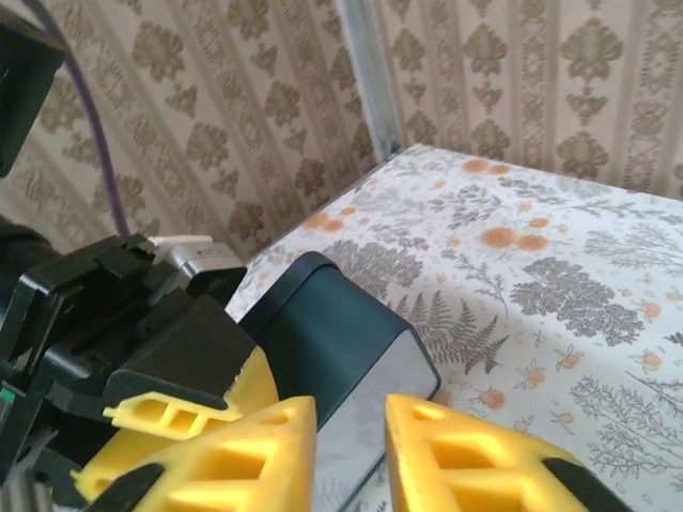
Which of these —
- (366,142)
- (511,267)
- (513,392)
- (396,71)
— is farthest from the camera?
(366,142)

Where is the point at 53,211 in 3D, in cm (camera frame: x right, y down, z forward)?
(-35.9, -5.6, 51.8)

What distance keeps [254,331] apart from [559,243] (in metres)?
0.40

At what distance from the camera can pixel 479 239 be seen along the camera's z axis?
52.7cm

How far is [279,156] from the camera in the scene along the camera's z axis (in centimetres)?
69.8

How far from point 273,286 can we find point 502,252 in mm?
352

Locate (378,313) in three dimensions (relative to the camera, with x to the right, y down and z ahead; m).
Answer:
(0.019, 0.029, 0.208)

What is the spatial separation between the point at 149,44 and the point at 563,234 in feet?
1.85

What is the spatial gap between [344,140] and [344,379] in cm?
64.0

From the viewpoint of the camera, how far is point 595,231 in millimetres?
480

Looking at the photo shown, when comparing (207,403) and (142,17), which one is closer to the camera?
(207,403)

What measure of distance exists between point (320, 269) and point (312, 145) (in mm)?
541

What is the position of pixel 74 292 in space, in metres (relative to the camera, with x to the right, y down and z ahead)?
(-0.085, 0.012, 0.133)

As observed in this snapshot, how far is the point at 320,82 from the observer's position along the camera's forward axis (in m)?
0.70

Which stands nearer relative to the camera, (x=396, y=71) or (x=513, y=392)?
(x=513, y=392)

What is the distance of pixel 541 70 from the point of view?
0.53m

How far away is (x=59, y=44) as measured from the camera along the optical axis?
15.8cm

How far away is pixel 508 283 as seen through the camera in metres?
0.46

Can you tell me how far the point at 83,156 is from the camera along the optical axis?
520 millimetres

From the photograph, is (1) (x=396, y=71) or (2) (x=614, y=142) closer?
(2) (x=614, y=142)

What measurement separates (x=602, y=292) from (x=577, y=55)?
28.7cm

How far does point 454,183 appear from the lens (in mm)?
637

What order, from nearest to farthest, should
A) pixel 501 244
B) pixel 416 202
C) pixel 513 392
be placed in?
pixel 513 392 < pixel 501 244 < pixel 416 202
